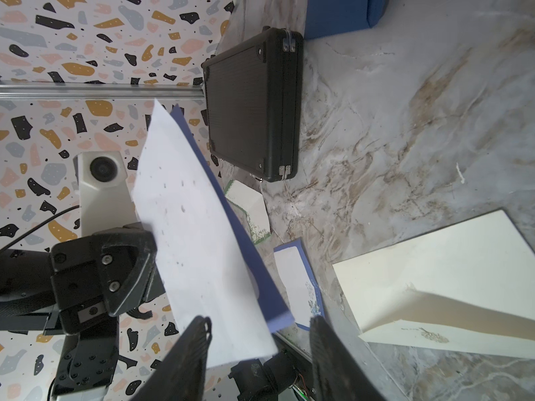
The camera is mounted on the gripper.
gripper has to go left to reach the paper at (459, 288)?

no

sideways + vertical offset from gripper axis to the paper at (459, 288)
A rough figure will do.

You'd move 19 centimetres right and 8 centimetres down.

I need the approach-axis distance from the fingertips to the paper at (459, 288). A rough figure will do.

10 centimetres along the approach axis.

